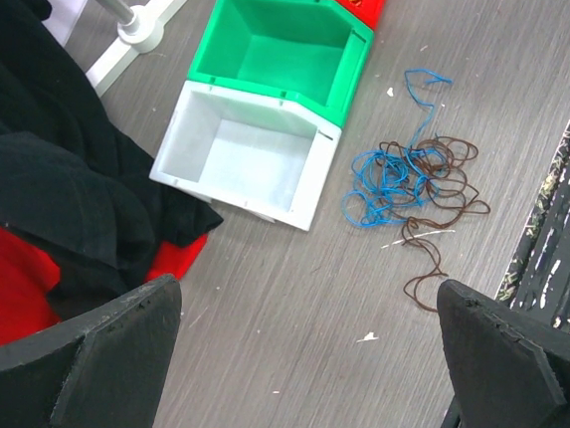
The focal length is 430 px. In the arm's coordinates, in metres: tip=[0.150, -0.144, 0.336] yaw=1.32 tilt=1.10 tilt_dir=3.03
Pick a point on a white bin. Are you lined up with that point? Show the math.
White bin: pixel (245, 155)
Spot straight below the gripper: (393, 307)
Gap right in the image ~ -0.175 m
Gap up in the image ~ 0.188 m
Image right, in the arm's axes = (cos(yaw), sin(yaw)) = (cos(1.32), sin(1.32)) = (0.248, 0.969)
Image up, in the arm's axes = (-sin(yaw), cos(yaw)) = (-0.969, 0.248)
Move = gap right * image right + gap up * image up = -0.175 * (0.248, 0.969) + 0.188 * (-0.969, 0.248) = (-0.226, -0.123) m
Goal = tip + move = (0.150, -0.144) + (-0.226, -0.123) = (-0.076, -0.267) m
Distance to move = sqrt((-0.226)**2 + (-0.123)**2) = 0.257 m
Lined up (within 0.02 m)? 0.257 >= 0.02, so no
